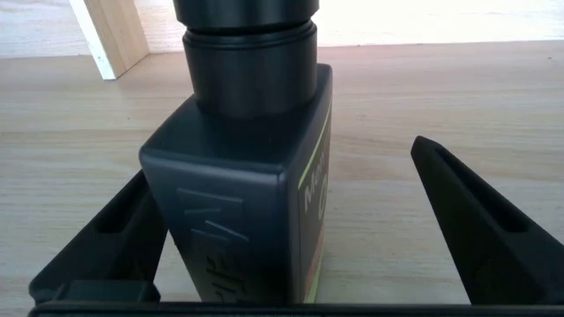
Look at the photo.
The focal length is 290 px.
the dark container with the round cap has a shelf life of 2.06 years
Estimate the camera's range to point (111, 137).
26.1 centimeters
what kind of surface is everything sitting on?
it's a pale, light-coloured wood surface with visible grain.
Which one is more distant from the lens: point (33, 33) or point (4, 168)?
point (33, 33)
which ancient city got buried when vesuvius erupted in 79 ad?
pompeii was buried by that eruption, along with nearby herculaneum.
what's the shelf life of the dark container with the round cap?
2.06 years
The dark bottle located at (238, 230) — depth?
6.7 centimeters
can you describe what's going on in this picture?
a dark, square-sided bottle with a round black cap is standing between two black gripper fingers. it has some pale lettering and a yellow-green line on its side. behind it there's pale wood, with a wooden piece poking in at the top left.
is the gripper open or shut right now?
it's open
